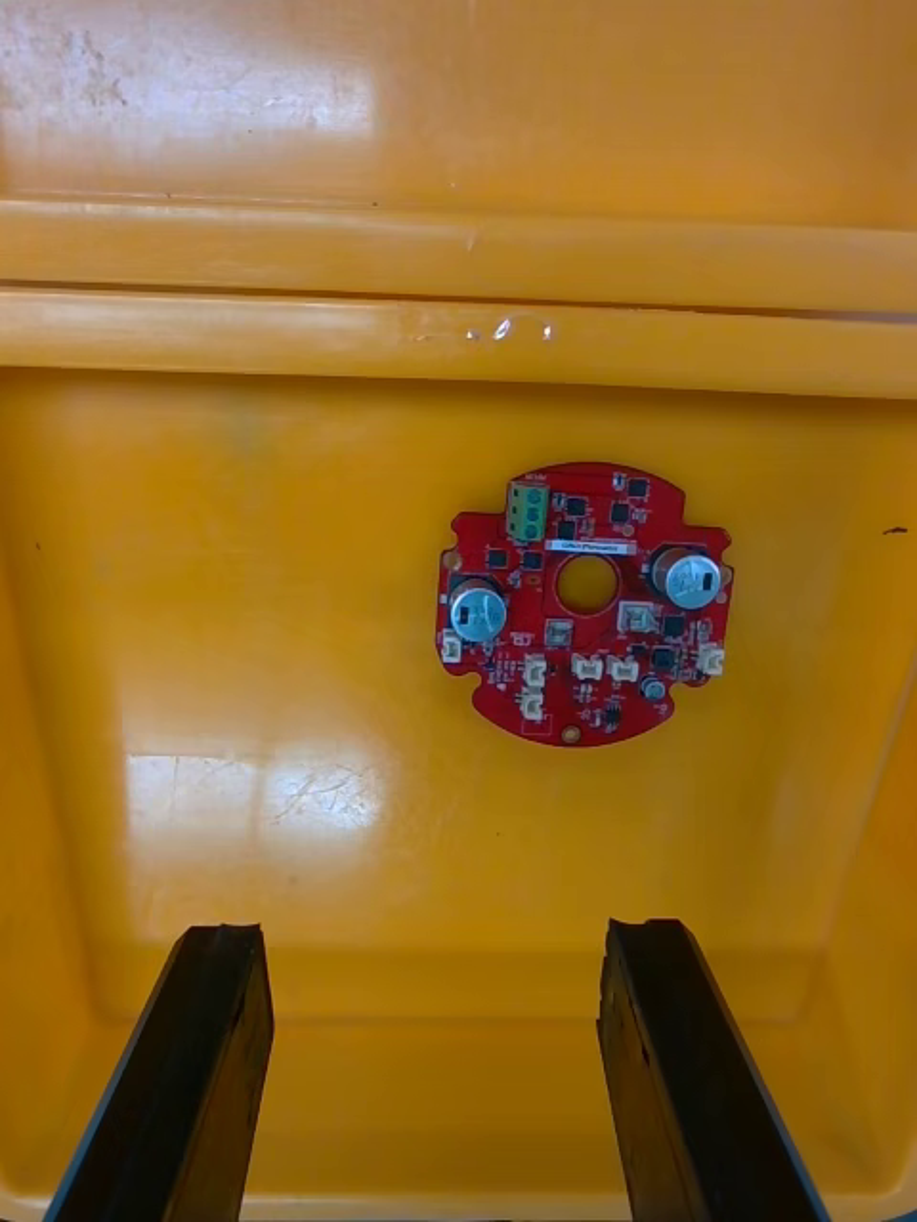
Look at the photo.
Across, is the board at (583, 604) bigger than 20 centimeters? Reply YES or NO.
NO.
